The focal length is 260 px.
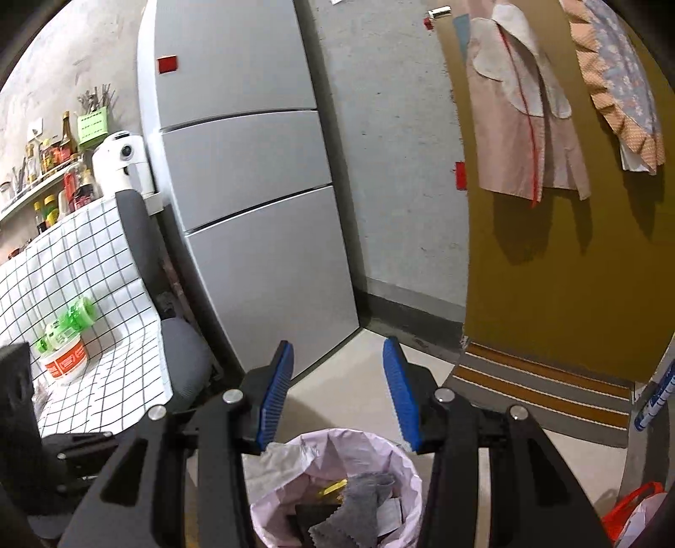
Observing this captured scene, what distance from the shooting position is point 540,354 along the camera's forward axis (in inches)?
23.75

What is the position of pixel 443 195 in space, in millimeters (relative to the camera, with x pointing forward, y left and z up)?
(673, -306, 255)

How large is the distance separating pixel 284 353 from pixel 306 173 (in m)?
0.742

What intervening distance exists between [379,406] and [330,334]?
33.9cm

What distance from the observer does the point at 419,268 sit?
2.795 ft

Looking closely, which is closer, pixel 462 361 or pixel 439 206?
pixel 439 206

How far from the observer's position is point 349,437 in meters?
0.398

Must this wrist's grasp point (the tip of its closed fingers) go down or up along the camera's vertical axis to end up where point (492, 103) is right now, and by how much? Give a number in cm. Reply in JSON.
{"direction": "up", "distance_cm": 39.0}

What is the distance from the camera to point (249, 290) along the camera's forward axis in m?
0.699

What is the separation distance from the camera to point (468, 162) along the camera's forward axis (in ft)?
1.747

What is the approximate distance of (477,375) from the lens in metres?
0.732

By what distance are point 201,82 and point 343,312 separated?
0.910 metres

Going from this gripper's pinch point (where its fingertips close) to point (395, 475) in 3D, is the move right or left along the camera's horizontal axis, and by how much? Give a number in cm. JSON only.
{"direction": "right", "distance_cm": 10.2}

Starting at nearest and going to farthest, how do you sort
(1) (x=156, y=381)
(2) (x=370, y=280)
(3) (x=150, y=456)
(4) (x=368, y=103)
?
(3) (x=150, y=456), (1) (x=156, y=381), (4) (x=368, y=103), (2) (x=370, y=280)

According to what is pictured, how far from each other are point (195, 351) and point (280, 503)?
29.1cm

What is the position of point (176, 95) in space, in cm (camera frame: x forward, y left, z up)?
(41.2, 39.0, 45.9)

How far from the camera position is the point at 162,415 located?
0.060 meters

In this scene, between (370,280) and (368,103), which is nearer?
(368,103)

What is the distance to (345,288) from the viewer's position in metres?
0.980

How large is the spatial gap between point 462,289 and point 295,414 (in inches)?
26.37

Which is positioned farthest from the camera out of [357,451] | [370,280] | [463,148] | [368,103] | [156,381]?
[370,280]

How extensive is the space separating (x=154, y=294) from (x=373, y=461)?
616 millimetres

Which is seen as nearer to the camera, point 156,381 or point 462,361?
point 156,381

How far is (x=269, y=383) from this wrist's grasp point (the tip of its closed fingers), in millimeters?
50

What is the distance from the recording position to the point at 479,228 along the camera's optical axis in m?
0.596

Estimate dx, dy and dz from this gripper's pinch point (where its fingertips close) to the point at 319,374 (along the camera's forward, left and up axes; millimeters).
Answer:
(784, 64, -295)

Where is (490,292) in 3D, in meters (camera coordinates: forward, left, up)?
(0.654, -0.439, -0.022)
